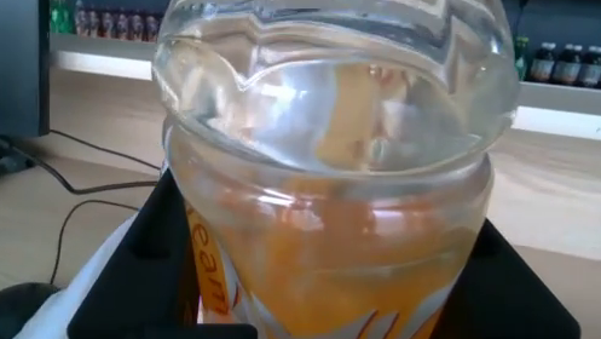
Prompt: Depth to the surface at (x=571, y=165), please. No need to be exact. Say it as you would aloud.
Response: Forty-four centimetres

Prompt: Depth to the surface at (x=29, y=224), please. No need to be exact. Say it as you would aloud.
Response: Forty-three centimetres

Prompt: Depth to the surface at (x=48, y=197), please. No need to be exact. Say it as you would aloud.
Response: Forty-eight centimetres

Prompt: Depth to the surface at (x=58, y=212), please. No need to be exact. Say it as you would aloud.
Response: Forty-six centimetres

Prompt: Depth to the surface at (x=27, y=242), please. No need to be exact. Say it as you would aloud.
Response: Forty centimetres

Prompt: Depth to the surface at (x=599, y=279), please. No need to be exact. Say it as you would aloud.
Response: Forty-three centimetres

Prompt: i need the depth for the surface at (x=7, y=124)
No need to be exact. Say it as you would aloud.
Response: Thirty-seven centimetres

